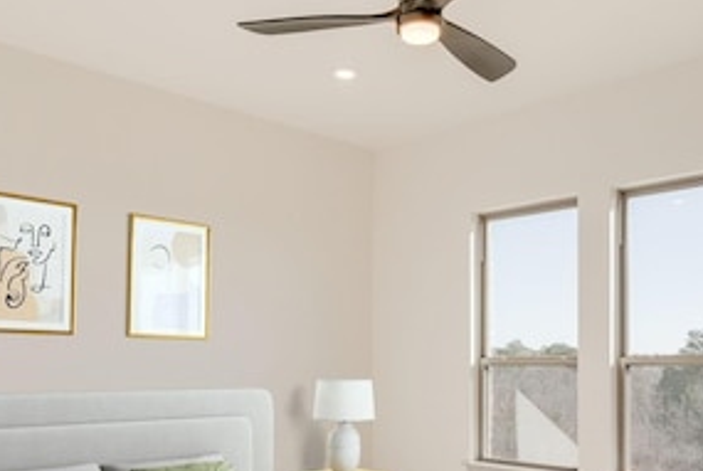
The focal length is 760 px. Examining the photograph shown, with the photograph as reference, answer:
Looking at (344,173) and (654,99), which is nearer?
(654,99)

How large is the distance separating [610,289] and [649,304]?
0.83 ft

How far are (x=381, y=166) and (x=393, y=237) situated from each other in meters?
0.60

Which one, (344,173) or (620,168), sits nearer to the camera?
(620,168)

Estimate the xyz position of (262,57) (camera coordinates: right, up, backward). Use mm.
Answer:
(-467, 962, -4509)

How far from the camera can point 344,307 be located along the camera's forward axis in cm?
586

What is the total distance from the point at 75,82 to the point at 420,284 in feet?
8.57

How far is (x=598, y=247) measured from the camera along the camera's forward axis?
4596 mm

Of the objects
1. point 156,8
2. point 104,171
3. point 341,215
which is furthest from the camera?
point 341,215

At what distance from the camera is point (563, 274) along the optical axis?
488 centimetres

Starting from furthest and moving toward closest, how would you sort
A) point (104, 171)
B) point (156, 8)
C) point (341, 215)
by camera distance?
point (341, 215) > point (104, 171) > point (156, 8)

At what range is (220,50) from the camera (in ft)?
14.5

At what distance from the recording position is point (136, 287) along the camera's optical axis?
4781 mm

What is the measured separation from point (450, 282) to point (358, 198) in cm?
109

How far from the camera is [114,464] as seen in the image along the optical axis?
13.8 feet

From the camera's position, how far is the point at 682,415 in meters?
4.13

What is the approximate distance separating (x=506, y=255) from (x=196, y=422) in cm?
237

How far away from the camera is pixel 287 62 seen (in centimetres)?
456

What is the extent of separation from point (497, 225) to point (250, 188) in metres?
1.74

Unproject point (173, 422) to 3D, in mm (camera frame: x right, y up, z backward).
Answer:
(-1047, -1136, -4575)

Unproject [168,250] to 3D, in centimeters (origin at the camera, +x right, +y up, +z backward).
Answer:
(-112, -12, -495)

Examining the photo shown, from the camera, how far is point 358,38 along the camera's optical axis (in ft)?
13.7

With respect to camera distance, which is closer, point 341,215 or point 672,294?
point 672,294
